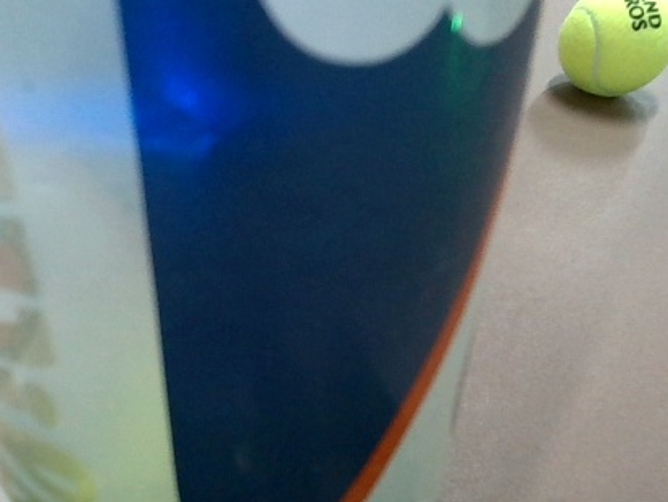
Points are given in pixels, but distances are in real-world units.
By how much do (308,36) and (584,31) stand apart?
39.6cm

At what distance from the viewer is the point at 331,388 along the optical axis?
6.7 centimetres

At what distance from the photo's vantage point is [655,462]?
21.8cm

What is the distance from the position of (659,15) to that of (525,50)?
14.78 inches

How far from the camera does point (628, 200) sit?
33.8cm

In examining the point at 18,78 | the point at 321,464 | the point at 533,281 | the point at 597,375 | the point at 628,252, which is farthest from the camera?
the point at 628,252

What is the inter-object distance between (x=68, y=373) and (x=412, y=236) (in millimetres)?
38

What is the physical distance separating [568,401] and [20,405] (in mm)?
213

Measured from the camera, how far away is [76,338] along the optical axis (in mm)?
59

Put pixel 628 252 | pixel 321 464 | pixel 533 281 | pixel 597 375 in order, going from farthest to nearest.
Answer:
1. pixel 628 252
2. pixel 533 281
3. pixel 597 375
4. pixel 321 464

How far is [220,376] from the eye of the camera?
0.061 m

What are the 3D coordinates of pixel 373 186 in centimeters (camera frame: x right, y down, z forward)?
(0.4, -0.6, 6.0)

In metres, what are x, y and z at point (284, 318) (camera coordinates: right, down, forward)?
(-0.005, 0.007, 0.061)

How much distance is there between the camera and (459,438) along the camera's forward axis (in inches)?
8.65

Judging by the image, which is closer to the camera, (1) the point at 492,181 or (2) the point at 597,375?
(1) the point at 492,181

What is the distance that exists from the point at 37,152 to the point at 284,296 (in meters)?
0.025

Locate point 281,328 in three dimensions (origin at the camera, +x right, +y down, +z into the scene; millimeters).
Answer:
(-5, 8, 61)

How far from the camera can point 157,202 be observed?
53 millimetres

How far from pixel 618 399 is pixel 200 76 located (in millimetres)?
232

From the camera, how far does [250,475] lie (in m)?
0.067

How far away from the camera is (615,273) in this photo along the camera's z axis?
29.3 cm

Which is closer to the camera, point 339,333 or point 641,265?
point 339,333

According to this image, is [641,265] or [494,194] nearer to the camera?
[494,194]
